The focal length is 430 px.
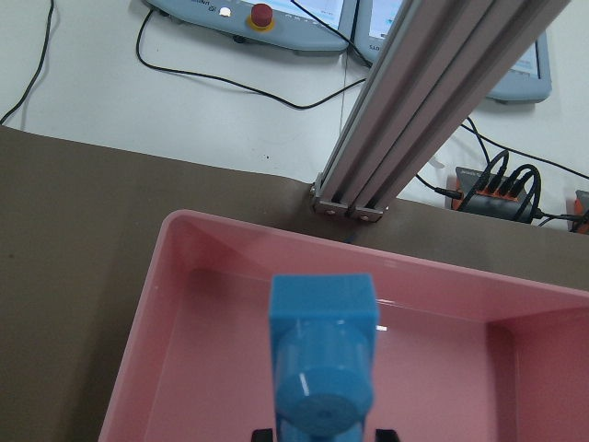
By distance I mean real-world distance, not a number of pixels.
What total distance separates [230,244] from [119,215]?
0.418 feet

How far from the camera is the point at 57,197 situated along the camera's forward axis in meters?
0.375

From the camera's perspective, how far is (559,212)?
583mm

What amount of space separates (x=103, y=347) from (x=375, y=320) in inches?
10.65

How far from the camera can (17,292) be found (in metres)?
0.342

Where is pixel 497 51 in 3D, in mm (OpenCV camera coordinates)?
(104, -88, 218)

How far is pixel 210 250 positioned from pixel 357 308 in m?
0.207

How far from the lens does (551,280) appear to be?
421 mm

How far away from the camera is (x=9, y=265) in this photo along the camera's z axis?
0.348m

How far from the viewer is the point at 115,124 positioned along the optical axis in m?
0.532

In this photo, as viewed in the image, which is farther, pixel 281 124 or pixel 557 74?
pixel 557 74

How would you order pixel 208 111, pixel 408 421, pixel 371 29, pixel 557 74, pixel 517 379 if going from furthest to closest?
pixel 557 74, pixel 371 29, pixel 208 111, pixel 517 379, pixel 408 421

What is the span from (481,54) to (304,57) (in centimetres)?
43.2

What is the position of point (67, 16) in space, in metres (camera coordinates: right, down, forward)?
(-0.310, -0.283, 0.582)

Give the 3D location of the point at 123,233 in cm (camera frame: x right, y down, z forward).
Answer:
(-14.9, 0.9, 37.2)

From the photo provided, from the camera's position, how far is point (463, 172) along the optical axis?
559 mm

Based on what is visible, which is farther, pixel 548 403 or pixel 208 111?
pixel 208 111

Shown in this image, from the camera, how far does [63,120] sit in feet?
1.718

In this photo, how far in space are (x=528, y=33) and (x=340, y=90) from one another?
413 millimetres

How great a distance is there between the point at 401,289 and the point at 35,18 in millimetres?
591

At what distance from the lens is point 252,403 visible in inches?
13.25

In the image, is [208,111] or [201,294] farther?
[208,111]

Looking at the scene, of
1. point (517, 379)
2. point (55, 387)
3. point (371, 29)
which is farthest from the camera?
point (371, 29)
